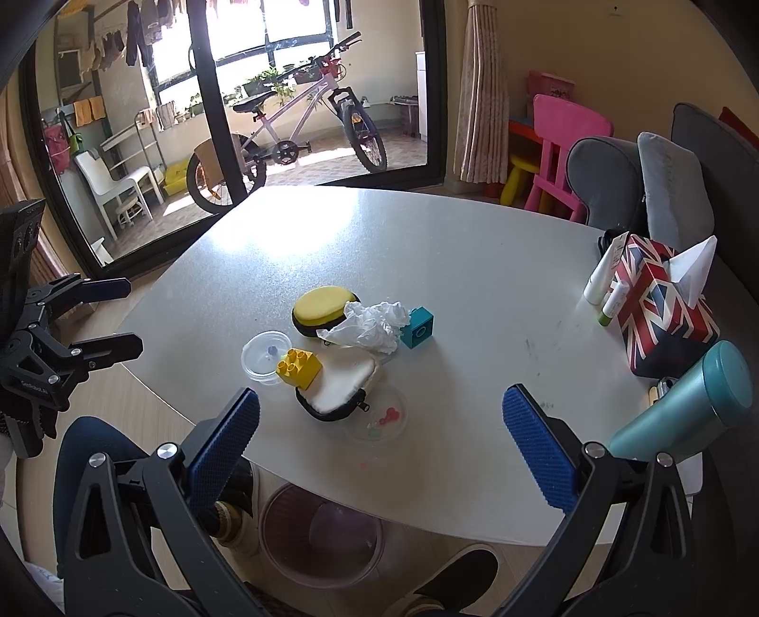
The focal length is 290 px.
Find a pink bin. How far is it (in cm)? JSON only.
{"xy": [320, 543], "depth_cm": 48.2}
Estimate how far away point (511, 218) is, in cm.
48.1
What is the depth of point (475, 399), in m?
0.263
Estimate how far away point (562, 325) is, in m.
0.311
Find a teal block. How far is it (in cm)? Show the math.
Position in the image: (417, 331)
Opposite edges: (405, 344), (429, 312)
Span in pixels = √((429 − 405)² + (344 − 312)²) = 40 px
Physical span ≈ 4.2 cm
Distance = focal length × physical span / span in pixels = 290 × 4.2 / 40 = 30.4 cm
